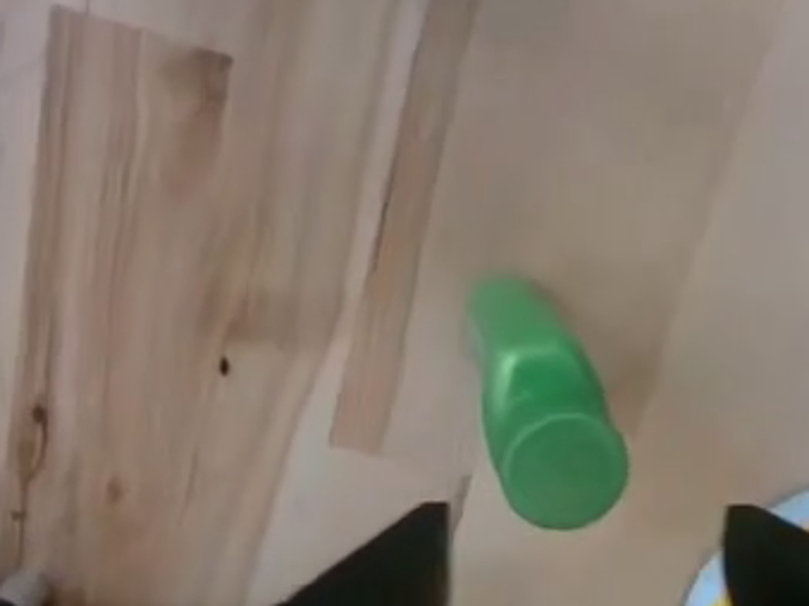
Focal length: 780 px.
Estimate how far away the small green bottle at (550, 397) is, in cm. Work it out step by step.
Real size ≈ 2.3 cm
Endpoints: (479, 423), (598, 380)
Apparent size = √((598 − 479)² + (423 − 380)²) = 127 px
Distance from the camera = focal length × real size / apparent size = 780 × 2.3 / 127 = 14.1 cm
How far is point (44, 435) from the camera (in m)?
0.22
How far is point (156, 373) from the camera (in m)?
0.22
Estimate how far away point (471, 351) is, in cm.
22.6
